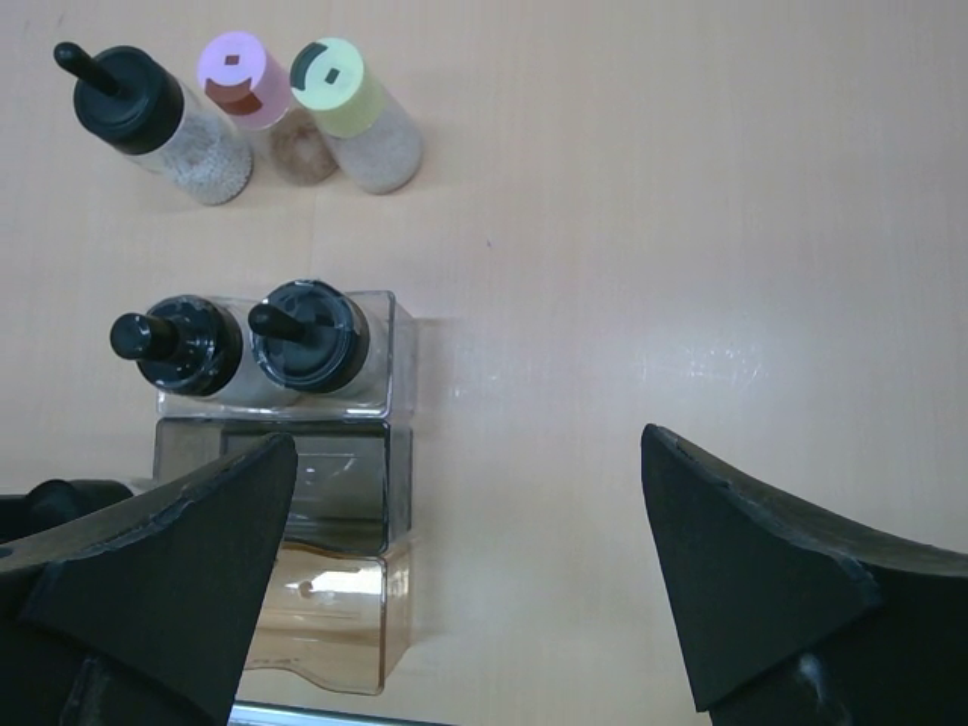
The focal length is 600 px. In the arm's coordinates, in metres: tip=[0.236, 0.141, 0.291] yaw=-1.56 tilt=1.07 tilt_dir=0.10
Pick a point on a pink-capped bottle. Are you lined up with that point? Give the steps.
Pink-capped bottle: at (239, 76)
Spot straight below the gripper: (548, 468)
Gap right in the image ≈ -0.169 m
Gap up in the image ≈ 0.235 m
Image right, in the arm's axes = (cos(yaw), sin(yaw)) = (cos(-1.56), sin(-1.56)) = (0.011, -1.000)
Image up, in the arm's axes = (-sin(yaw), cos(yaw)) = (1.000, 0.011)
Move = gap right * image right + gap up * image up = -0.169 * (0.011, -1.000) + 0.235 * (1.000, 0.011) = (0.233, 0.172) m
Goal = tip + move = (0.236, 0.141) + (0.233, 0.172) = (0.469, 0.313) m
Distance to move = sqrt(0.233^2 + 0.172^2) = 0.290 m
Lined up (within 0.02 m)? 0.290 >= 0.02, so no
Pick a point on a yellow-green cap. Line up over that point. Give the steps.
Yellow-green cap: at (330, 79)
Spot straight below the gripper: (548, 468)
Gap right in the image ≈ -0.111 m
Gap up in the image ≈ 0.225 m
Image right, in the arm's axes = (cos(yaw), sin(yaw)) = (cos(-1.56), sin(-1.56)) = (0.011, -1.000)
Image up, in the arm's axes = (-sin(yaw), cos(yaw)) = (1.000, 0.011)
Move = gap right * image right + gap up * image up = -0.111 * (0.011, -1.000) + 0.225 * (1.000, 0.011) = (0.224, 0.113) m
Goal = tip + move = (0.236, 0.141) + (0.224, 0.113) = (0.460, 0.254) m
Distance to move = sqrt(0.224^2 + 0.113^2) = 0.251 m
Lined up before the move (within 0.02 m)? 0.251 >= 0.02, so no
